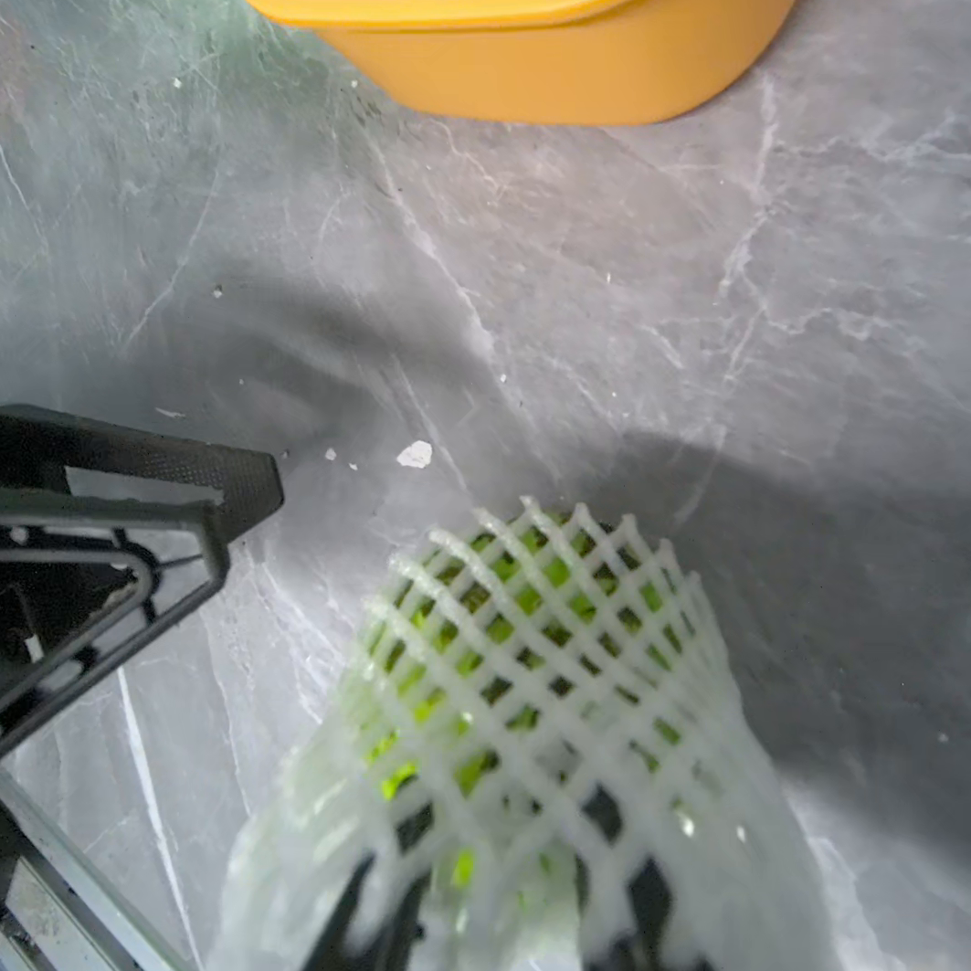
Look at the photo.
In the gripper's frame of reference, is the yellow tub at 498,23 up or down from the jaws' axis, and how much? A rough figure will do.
11 centimetres up
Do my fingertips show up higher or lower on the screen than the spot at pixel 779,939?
higher
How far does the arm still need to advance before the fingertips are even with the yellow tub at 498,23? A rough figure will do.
9 centimetres
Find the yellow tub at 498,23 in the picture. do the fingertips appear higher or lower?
lower
